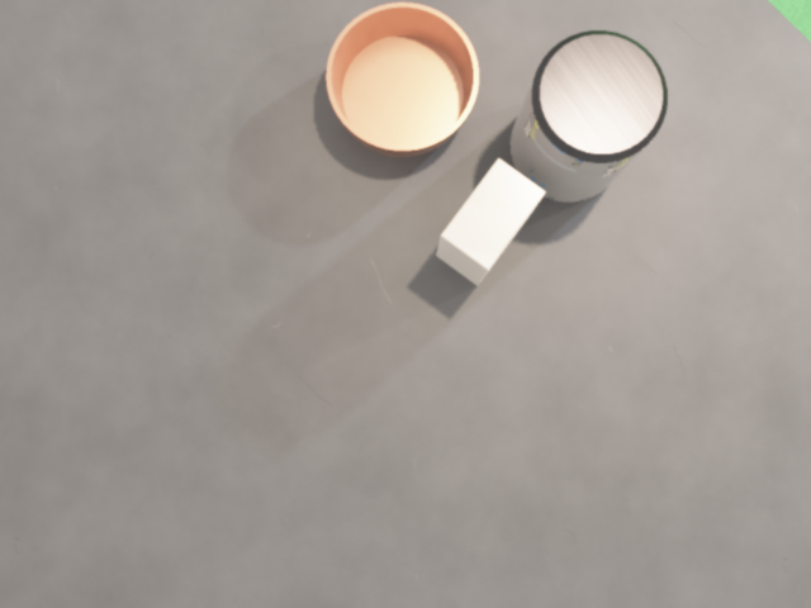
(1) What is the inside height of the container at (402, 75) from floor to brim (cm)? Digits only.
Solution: 3
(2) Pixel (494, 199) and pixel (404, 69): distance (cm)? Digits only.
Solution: 13
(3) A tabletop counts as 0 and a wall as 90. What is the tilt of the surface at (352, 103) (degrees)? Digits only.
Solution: 0
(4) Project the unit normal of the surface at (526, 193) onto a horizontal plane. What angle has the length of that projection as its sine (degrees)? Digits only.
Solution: 0
